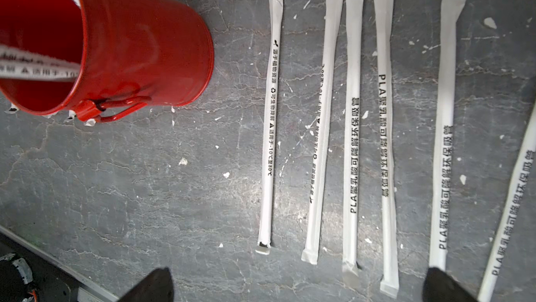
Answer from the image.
need to line the fingers up with the red can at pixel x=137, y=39, which way, left or right?
Answer:
Left.
Does the TCP fall short of the red can after 15 centimetres along its heading? True or false?
Answer:
False.
In the picture from the camera on the wrist, what's the up/down difference between the red can and the gripper's direction line?
Answer:
Up: 6.2 centimetres.
